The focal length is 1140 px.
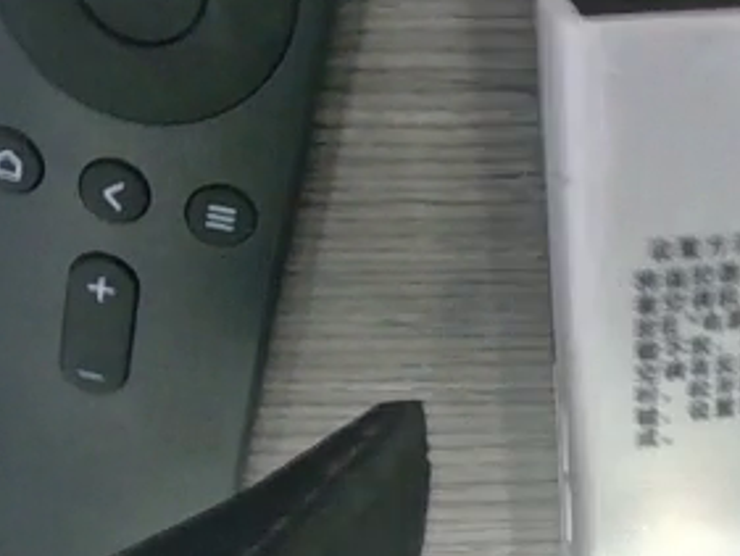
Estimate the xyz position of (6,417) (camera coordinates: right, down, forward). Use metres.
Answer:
(-0.045, 0.018, 0.161)

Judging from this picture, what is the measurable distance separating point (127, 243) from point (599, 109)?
61mm

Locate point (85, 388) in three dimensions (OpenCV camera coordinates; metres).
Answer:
(-0.034, 0.014, 0.157)

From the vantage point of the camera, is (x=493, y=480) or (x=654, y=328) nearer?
(x=654, y=328)

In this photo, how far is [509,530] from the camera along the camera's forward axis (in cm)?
17.4

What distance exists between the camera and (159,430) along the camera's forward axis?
0.521ft

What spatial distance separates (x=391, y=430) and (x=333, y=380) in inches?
1.12

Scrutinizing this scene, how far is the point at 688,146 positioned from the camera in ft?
0.37

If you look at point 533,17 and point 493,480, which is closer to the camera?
point 533,17

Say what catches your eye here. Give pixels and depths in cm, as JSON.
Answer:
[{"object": "black remote control", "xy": [140, 114], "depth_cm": 13.8}, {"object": "white bar-shaped remote", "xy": [686, 430], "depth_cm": 12.9}]

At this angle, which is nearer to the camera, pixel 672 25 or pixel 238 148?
pixel 672 25

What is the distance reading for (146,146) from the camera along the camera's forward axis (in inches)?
5.52

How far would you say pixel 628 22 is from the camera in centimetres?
11.0

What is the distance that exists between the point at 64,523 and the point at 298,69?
0.242 ft

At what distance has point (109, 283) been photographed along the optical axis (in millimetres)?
149

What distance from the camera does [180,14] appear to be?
0.433ft

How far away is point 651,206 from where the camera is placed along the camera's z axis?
0.12m
